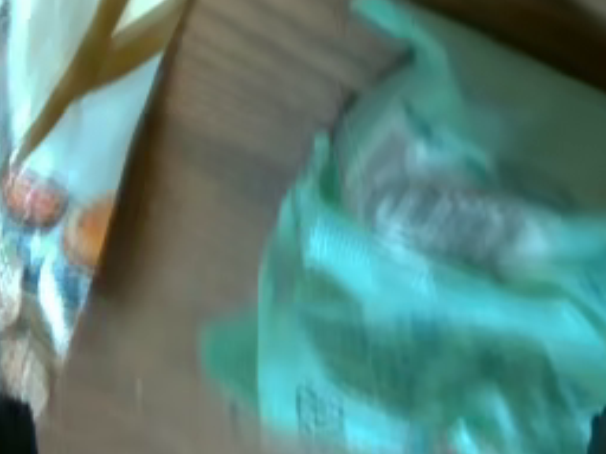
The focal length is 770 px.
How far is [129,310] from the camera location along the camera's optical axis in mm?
185

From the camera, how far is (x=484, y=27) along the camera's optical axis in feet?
0.347

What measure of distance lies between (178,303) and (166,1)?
0.074 m

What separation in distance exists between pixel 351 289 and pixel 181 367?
0.084 meters

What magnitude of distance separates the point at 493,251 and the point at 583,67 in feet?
0.093

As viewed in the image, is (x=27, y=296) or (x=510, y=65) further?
(x=27, y=296)

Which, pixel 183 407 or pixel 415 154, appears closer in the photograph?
pixel 415 154

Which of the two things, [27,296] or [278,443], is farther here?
[278,443]

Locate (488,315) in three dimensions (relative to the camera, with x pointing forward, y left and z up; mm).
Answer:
(109, -26, -12)

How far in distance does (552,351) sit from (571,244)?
0.018m

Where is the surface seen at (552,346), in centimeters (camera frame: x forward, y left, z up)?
(10.7, -3.5, -1.6)

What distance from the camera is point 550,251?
0.323ft

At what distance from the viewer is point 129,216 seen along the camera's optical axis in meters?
0.166

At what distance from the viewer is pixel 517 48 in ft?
0.346

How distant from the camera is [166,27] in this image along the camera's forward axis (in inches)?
5.08

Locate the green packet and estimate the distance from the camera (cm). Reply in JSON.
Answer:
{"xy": [521, 303], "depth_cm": 10.5}

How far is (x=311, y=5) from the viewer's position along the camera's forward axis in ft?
0.383

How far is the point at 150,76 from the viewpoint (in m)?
0.133
